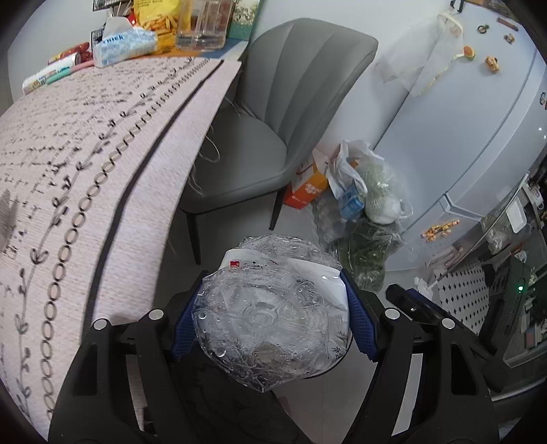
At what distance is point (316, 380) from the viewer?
684 mm

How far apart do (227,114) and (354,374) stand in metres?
1.247

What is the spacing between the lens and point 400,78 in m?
0.621

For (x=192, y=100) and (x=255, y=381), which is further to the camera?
(x=192, y=100)

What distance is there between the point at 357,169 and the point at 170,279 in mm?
905

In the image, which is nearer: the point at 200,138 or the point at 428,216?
the point at 200,138

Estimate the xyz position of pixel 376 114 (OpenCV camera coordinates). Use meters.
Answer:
(0.501, -0.511, 0.844)

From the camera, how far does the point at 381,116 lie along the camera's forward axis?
2.799 feet

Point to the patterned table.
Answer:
(85, 164)

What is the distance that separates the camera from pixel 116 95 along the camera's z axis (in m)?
0.171

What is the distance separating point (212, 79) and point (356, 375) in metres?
1.143

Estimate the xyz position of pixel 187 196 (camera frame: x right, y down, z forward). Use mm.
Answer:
(-212, -56, 489)

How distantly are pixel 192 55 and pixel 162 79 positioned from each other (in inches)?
6.36

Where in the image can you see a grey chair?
(274,137)

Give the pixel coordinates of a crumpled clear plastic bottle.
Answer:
(270,307)

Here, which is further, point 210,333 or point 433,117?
point 433,117

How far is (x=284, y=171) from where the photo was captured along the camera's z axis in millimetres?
601

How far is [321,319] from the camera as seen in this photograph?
0.087 m

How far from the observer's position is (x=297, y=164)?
0.590m

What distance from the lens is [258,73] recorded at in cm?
64.1
